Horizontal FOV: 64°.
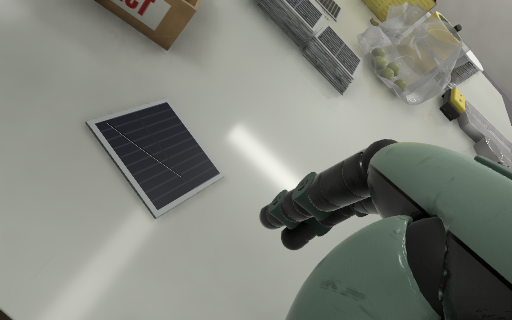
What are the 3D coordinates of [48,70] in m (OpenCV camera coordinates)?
(-0.140, -0.060, 0.277)

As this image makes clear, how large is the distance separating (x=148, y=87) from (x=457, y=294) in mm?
303

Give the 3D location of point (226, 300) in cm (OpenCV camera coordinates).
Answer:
(-1.9, 9.3, 27.0)

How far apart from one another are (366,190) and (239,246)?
0.19m

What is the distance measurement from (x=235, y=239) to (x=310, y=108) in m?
0.24

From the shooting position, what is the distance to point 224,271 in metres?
0.28

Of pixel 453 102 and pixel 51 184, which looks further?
pixel 453 102

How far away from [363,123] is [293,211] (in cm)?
43.8

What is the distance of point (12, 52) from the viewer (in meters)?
0.27

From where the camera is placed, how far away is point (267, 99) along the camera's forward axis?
439 millimetres

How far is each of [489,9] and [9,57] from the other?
3.50 metres

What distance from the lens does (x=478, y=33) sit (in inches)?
123.41

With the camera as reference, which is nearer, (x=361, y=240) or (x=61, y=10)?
(x=361, y=240)

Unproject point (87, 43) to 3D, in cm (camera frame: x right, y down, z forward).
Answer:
(-12.9, -8.9, 31.4)

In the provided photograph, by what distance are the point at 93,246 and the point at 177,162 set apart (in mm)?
92

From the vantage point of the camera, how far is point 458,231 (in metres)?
0.07

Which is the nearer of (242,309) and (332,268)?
(332,268)

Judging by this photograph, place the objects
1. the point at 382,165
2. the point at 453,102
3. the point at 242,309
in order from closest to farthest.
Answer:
the point at 382,165 < the point at 242,309 < the point at 453,102

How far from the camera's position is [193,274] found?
265 millimetres

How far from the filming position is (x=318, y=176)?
5.65 inches

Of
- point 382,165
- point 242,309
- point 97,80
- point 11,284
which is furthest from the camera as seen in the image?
point 97,80

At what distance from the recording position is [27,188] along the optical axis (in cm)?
22.6

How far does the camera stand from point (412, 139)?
2.169ft
